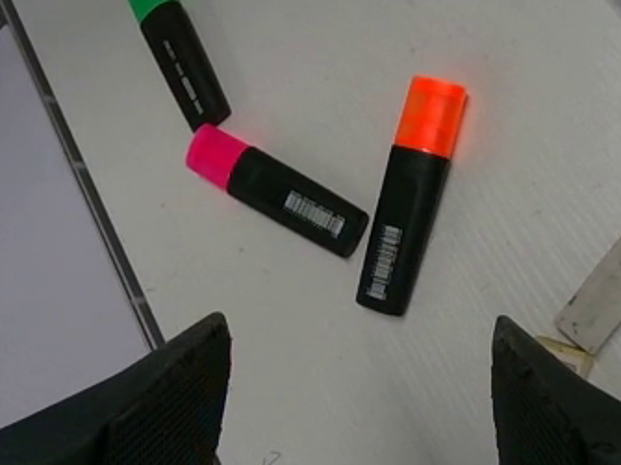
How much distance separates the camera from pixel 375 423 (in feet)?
1.073

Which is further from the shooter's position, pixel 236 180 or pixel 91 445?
pixel 236 180

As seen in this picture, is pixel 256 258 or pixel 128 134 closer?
pixel 256 258

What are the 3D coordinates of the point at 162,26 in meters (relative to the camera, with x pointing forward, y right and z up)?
(0.403, -0.079, 0.110)

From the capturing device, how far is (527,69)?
30.7 centimetres

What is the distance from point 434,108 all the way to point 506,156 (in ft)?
0.123

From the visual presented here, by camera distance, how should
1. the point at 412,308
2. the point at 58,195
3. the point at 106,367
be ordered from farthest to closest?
1. the point at 58,195
2. the point at 106,367
3. the point at 412,308

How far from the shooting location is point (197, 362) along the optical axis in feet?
0.412

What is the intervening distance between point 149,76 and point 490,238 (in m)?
0.225

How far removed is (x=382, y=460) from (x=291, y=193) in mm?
131

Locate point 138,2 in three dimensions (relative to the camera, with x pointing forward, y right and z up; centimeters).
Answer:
(41.5, -9.4, 12.7)

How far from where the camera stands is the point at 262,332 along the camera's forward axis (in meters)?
0.366

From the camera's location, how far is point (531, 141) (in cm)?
30.3

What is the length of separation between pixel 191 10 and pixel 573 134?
0.227m

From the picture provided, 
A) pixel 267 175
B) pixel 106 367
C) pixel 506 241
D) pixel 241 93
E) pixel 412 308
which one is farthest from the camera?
pixel 106 367

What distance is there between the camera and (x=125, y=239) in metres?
0.422

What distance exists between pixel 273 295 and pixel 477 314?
0.107 metres

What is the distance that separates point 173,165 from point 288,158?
0.248 feet

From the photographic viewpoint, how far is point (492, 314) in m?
0.303

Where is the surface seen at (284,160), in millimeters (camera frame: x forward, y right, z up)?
(370, -12, 36)

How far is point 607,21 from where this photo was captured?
291 mm

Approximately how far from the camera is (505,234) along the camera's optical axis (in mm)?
304

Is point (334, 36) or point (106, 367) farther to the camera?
point (106, 367)
